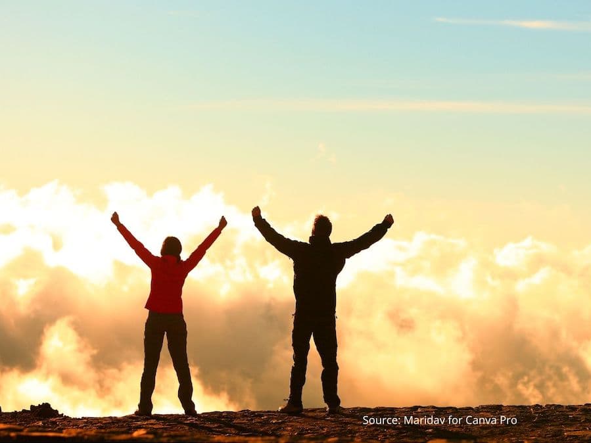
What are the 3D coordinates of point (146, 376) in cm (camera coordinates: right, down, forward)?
(-264, 276, 1608)

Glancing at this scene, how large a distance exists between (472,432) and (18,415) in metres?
8.86

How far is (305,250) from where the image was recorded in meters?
16.2

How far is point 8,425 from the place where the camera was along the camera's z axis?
13.2 metres

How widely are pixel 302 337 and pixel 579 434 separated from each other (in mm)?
4921

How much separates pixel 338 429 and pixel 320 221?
385 cm

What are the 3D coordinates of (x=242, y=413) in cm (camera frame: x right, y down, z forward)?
(-98, 354, 1666)

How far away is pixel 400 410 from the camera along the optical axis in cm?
1728

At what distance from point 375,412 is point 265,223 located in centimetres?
404

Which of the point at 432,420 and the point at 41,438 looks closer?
the point at 41,438

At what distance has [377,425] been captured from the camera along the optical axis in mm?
14967

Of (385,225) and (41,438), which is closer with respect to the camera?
(41,438)

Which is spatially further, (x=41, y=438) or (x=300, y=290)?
(x=300, y=290)

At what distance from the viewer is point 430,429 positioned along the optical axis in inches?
586

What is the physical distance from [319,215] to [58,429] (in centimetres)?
585

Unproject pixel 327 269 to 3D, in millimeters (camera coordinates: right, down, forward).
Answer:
(566, 855, 16231)

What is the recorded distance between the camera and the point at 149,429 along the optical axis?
45.4 feet

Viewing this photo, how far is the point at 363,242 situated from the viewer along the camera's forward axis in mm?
16664

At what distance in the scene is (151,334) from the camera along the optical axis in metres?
16.0

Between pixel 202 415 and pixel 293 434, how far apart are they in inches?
107

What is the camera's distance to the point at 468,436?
47.1 feet
